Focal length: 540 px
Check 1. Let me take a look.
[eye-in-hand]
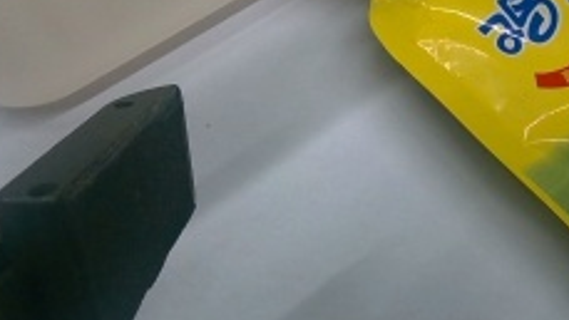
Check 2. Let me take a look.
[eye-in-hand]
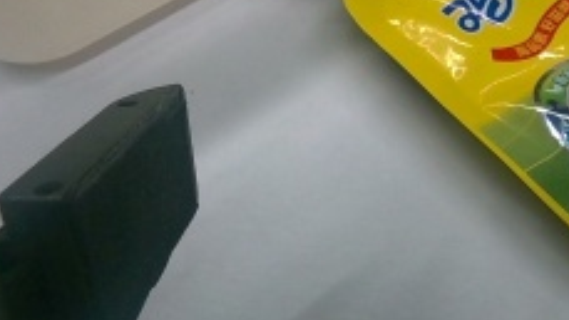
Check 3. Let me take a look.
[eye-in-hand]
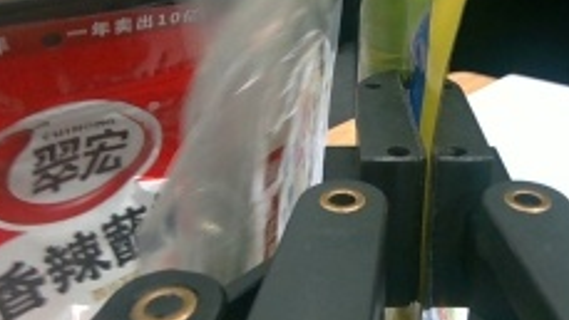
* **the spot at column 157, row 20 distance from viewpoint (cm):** 25
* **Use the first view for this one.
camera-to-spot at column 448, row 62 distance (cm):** 14
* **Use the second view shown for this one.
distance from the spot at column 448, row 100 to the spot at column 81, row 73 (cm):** 12
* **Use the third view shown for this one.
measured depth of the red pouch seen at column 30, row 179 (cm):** 26
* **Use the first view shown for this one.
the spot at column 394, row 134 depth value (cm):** 15
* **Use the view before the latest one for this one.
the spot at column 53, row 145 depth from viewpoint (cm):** 17
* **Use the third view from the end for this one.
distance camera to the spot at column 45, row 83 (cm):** 16
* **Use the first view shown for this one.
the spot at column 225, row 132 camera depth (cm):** 16
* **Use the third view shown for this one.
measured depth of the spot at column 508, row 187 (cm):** 8
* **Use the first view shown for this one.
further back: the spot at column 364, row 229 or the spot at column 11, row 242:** spot at column 364, row 229
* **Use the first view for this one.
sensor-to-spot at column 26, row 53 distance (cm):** 15
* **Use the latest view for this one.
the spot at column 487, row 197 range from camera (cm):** 7
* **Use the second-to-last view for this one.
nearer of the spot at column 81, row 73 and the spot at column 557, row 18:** spot at column 557, row 18
